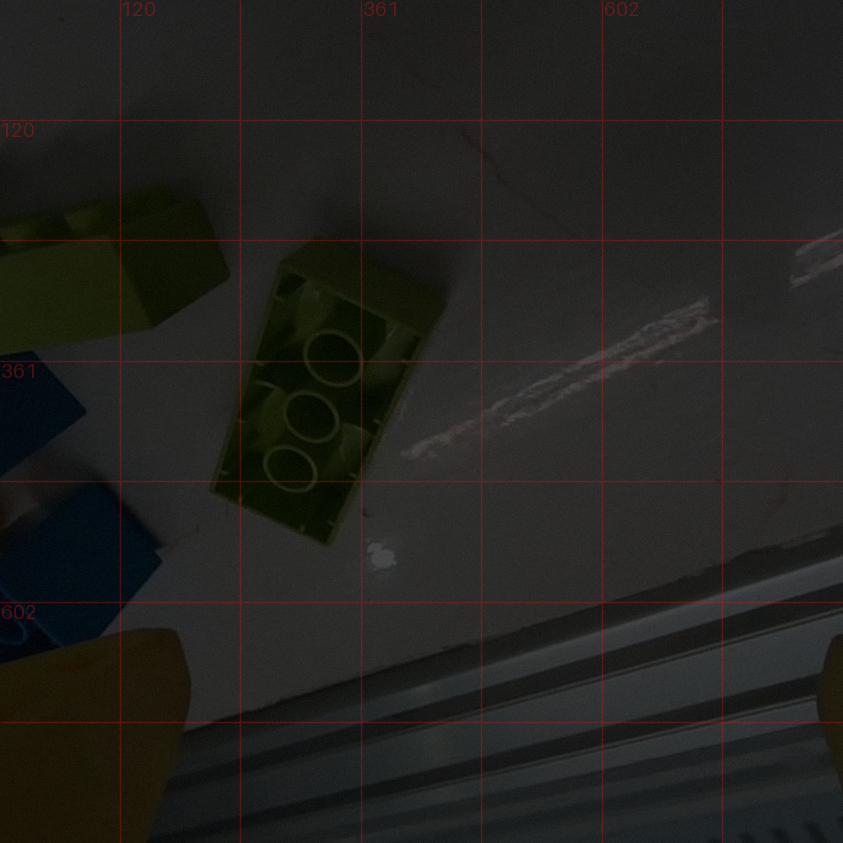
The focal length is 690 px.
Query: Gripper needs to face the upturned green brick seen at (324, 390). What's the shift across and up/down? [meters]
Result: That's 0.039 meters to the left and 0.011 meters up.
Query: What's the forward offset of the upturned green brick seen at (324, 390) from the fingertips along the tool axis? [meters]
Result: 0.067 meters ahead.
